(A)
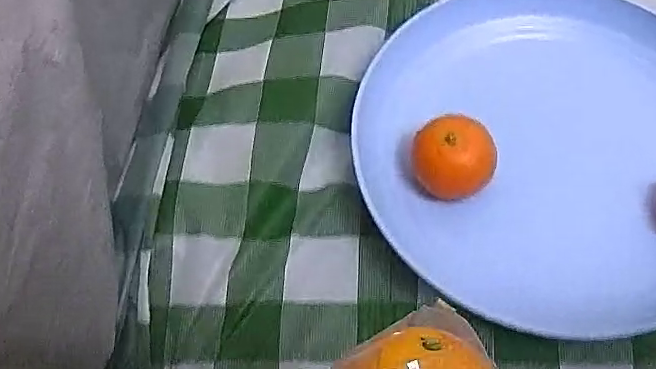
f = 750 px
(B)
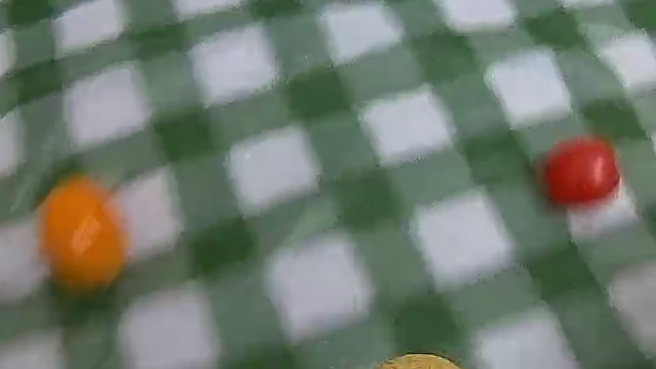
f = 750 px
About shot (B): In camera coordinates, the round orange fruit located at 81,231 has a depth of 0.258 m.
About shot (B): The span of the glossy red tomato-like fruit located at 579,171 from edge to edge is 0.032 m.
